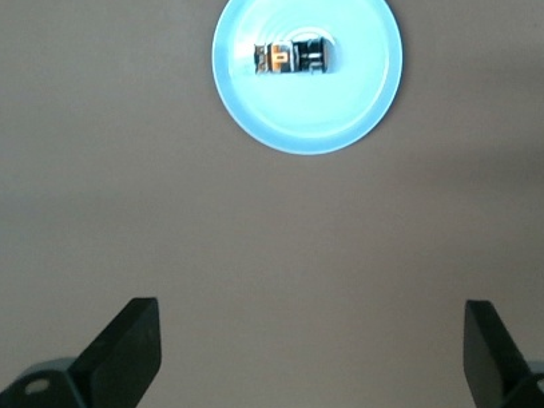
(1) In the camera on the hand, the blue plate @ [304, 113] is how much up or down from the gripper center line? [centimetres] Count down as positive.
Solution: -5
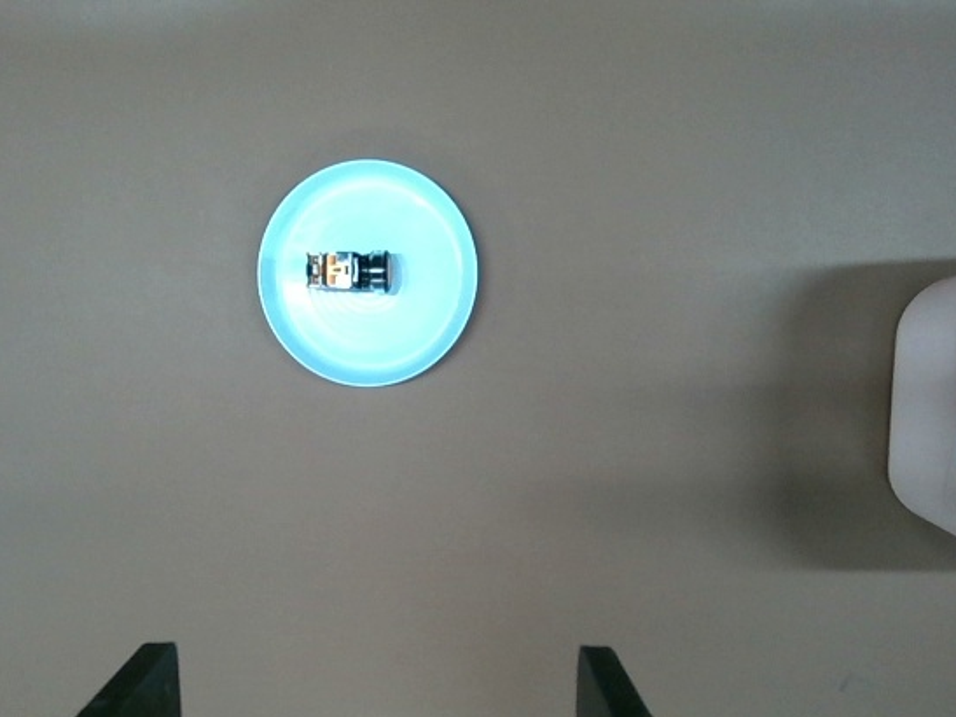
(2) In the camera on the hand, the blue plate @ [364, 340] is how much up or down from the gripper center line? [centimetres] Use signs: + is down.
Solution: -10
